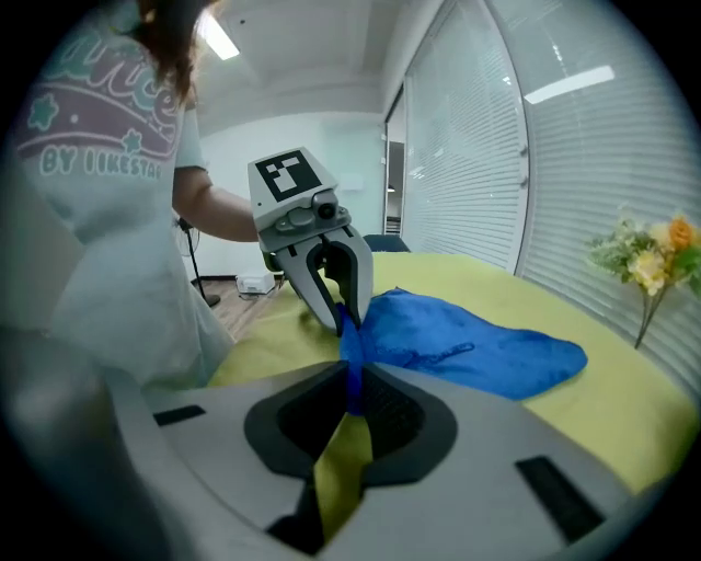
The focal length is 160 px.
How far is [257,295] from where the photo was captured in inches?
79.99

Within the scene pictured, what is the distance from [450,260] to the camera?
50.9cm

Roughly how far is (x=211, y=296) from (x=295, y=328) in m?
2.561

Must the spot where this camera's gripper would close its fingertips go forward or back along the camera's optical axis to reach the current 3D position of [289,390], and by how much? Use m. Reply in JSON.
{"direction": "back", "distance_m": 0.046}

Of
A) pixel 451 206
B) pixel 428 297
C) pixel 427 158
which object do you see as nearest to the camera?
pixel 428 297

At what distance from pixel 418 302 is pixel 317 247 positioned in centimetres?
14.1

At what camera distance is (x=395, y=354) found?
0.141m

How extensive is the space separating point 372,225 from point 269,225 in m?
2.196

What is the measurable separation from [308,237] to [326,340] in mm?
109

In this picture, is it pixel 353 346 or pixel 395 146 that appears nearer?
pixel 353 346

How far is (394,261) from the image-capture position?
473 mm

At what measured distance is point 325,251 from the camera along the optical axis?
0.604 feet

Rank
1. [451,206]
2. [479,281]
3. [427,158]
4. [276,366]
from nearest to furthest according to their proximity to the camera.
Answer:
[276,366] → [479,281] → [451,206] → [427,158]

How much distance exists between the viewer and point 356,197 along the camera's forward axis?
2075 mm

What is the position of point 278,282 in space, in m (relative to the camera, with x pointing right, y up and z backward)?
(-1.161, -0.040, -2.415)

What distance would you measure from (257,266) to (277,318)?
259.3 cm

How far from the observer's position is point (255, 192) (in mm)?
129

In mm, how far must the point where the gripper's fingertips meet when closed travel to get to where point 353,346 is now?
25

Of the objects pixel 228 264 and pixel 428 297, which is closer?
pixel 428 297

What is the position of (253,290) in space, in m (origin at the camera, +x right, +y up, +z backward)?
(-1.336, -0.151, -1.998)

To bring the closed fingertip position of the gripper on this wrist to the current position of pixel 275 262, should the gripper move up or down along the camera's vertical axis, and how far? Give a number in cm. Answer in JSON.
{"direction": "up", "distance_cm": 7.3}

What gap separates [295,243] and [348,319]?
9.2cm

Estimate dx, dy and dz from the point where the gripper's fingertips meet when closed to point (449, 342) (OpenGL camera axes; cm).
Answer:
(10.1, -0.9, -3.8)

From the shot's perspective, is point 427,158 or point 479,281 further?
point 427,158

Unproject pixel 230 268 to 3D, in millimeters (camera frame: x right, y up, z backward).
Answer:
(-2041, 175, -2358)

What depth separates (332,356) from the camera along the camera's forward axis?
0.144m

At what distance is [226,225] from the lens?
0.834 feet
